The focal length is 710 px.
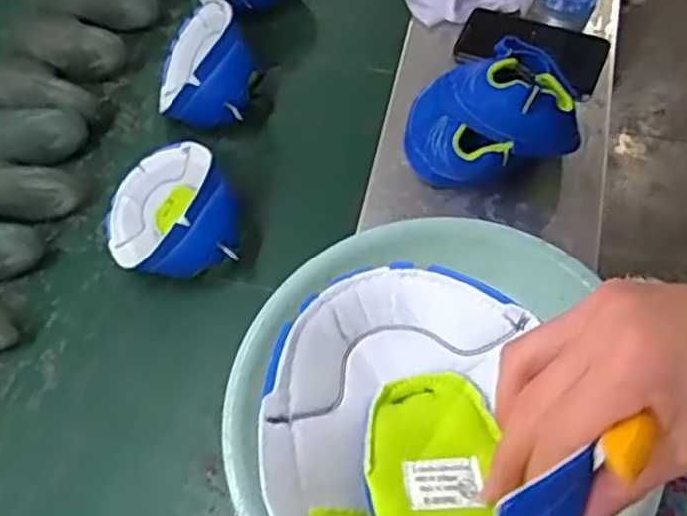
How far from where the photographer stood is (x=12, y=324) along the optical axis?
72.2cm

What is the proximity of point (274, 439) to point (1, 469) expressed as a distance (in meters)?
0.48

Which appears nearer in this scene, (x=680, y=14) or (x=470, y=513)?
(x=470, y=513)

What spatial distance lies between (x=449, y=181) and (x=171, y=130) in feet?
1.09

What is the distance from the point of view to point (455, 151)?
692 millimetres

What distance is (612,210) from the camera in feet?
4.90

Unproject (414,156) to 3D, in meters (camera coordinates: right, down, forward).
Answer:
(0.075, -0.105, 0.738)

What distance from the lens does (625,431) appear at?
244 millimetres

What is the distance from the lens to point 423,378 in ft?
1.15

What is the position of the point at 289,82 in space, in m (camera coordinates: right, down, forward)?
(-0.063, -0.213, 0.871)

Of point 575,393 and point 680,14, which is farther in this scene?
point 680,14

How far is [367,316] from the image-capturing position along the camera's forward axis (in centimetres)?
38.0

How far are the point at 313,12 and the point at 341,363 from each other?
2.224 ft

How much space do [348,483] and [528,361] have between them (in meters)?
0.10

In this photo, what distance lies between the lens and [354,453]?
0.33 metres

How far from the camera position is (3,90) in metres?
0.84

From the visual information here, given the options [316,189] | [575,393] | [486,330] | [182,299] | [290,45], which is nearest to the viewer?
[575,393]

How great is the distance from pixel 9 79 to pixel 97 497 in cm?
48.5

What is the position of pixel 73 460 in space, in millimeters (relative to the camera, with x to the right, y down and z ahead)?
(-245, 186, 664)

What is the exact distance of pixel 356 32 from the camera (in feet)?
2.95

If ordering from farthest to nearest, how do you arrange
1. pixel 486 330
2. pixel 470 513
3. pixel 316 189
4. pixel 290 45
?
pixel 290 45 → pixel 316 189 → pixel 486 330 → pixel 470 513

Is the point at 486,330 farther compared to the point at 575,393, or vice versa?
the point at 486,330

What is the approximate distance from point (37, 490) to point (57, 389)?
0.09 meters
